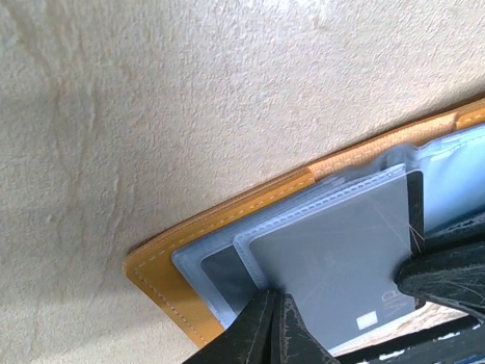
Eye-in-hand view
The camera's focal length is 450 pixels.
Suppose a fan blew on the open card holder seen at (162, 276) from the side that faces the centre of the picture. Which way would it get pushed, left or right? left
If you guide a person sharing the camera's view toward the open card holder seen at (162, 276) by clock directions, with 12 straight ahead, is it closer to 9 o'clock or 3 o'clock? 9 o'clock
